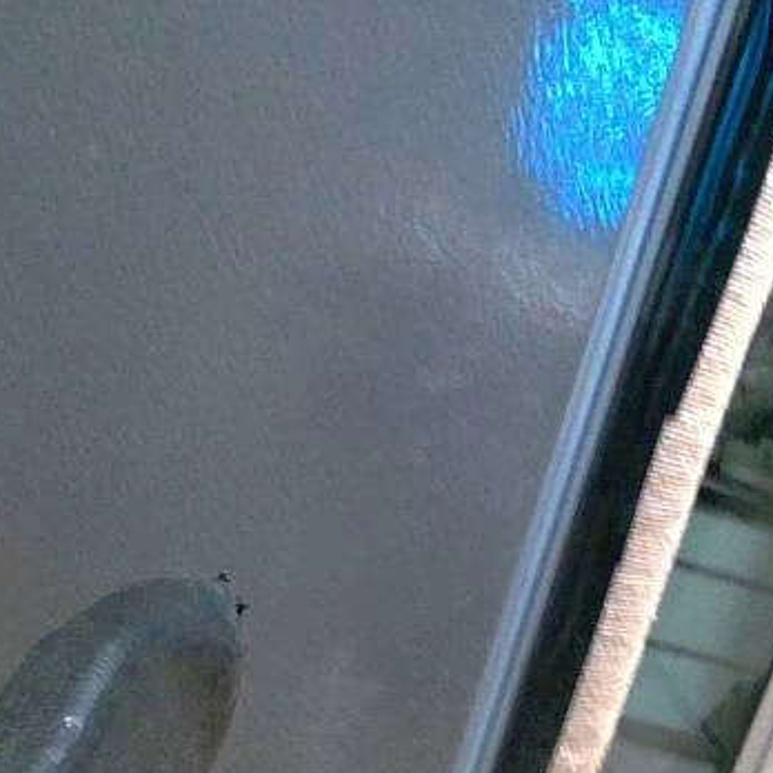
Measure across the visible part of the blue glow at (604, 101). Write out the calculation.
True span ~ 3.5 cm
Edge pixels: (525, 76), (654, 117)
Span in pixels = sqrt((654 - 525)**2 + (117 - 76)**2) = 135 px
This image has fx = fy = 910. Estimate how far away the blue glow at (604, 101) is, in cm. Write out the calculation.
Depth = focal length * true span / span in pixels = 910 * 3.5 / 135 = 23.6 cm
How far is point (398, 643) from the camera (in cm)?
26.2
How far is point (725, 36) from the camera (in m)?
0.225
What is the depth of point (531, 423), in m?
0.249
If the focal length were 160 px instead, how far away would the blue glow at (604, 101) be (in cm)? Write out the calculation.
Depth = focal length * true span / span in pixels = 160 * 3.5 / 135 = 4.1 cm
